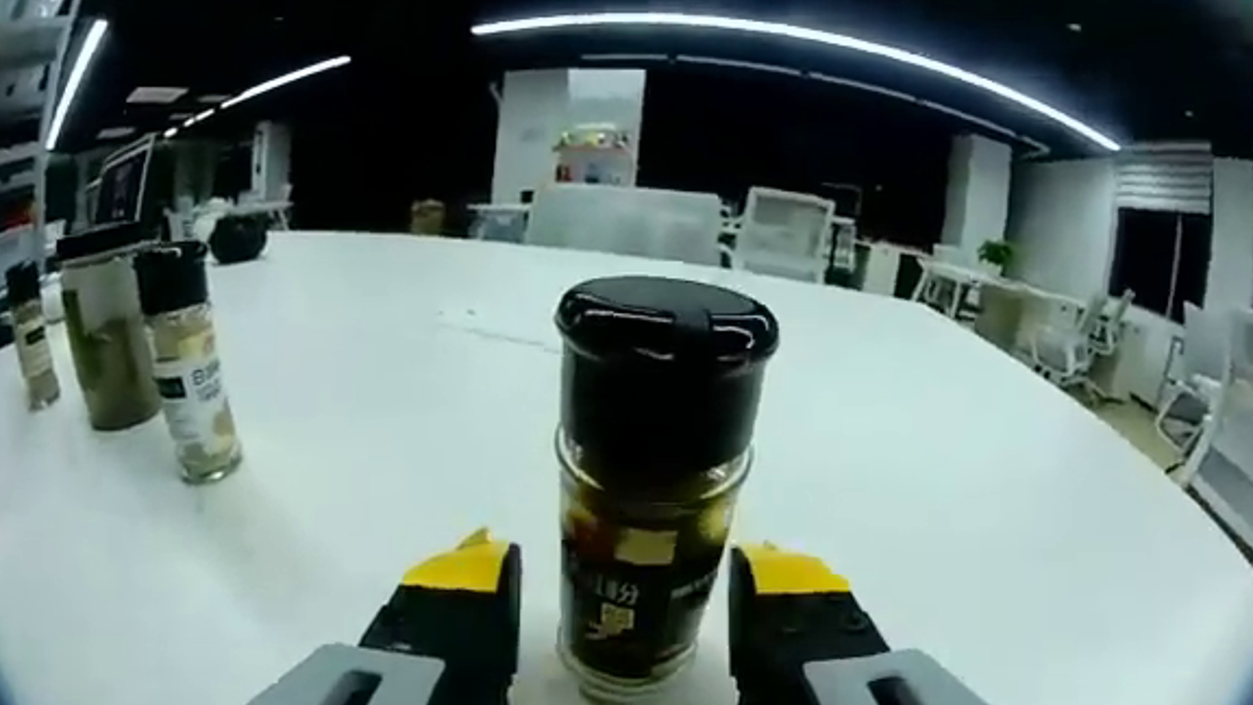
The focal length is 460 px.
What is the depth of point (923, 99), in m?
3.823
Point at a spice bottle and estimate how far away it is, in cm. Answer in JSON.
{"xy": [664, 362], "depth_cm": 7.0}
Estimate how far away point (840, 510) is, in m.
0.191
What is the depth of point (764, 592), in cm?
7.9
